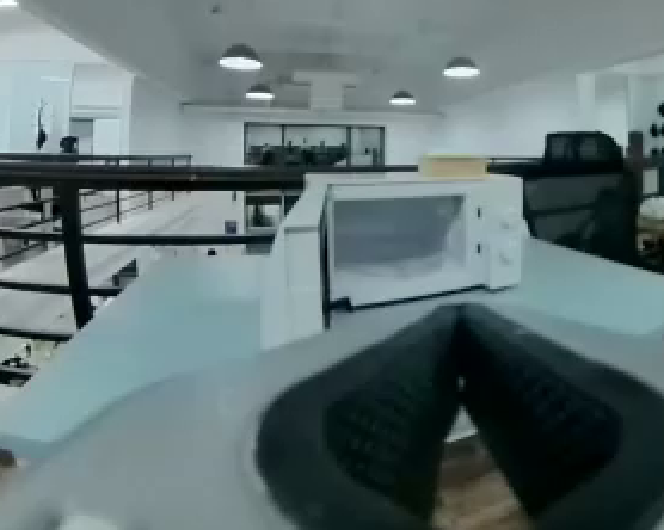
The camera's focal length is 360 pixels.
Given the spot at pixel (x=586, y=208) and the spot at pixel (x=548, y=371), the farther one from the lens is the spot at pixel (x=586, y=208).
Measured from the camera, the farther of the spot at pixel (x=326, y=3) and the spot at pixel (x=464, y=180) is the spot at pixel (x=326, y=3).
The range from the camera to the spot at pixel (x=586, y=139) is 1.2m.
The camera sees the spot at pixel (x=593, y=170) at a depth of 1.2m.
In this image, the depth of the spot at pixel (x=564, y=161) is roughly 1.3m.
